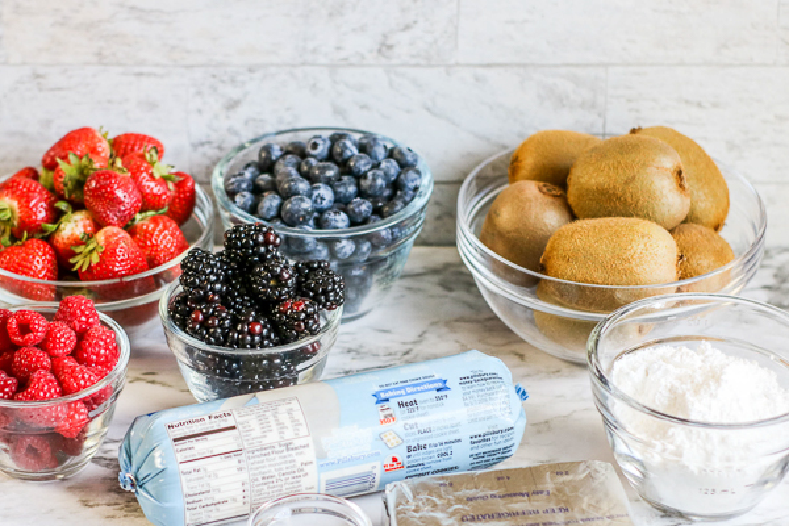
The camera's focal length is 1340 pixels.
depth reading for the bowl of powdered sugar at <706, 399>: 27 inches.
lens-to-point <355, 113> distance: 35 inches.
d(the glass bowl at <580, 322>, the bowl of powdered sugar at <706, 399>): 4 inches.
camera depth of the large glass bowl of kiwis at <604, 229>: 30 inches.
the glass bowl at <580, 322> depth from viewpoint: 30 inches.
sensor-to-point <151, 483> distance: 27 inches.
